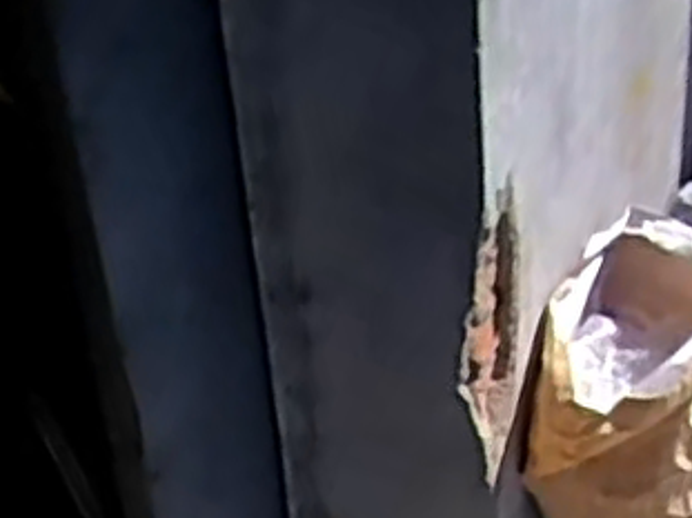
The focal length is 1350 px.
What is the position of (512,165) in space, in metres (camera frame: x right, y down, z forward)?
(0.176, -0.099, 1.422)

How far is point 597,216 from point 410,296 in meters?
0.67

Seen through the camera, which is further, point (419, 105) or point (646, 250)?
point (646, 250)

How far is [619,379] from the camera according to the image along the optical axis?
1.56 metres

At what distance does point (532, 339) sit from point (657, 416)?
0.558ft

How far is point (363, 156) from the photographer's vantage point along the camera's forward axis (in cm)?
139.5

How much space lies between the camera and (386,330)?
1539 mm

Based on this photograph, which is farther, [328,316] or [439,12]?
[328,316]

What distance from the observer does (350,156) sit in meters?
1.40

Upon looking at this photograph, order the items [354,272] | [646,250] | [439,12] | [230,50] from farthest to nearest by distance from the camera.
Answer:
[646,250] > [354,272] > [230,50] > [439,12]

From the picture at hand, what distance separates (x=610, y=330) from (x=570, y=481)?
0.22m

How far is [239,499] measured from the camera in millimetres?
1574

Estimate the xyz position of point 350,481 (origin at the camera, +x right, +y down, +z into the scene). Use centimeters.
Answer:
(0.5, 26.4, 160.1)

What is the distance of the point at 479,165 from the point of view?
4.592 ft

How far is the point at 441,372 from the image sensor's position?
61.33 inches

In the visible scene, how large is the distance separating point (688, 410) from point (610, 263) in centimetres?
30.8

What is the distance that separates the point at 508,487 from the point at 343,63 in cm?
56.8

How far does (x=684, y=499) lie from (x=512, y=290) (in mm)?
336

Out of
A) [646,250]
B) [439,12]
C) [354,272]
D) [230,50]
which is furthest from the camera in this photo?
[646,250]

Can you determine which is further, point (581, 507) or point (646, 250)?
point (646, 250)

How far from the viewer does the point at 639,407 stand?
1438 mm

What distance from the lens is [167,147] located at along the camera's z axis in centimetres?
133.0

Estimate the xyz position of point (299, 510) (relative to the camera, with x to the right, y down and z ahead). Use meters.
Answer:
(-0.056, 0.300, 1.609)
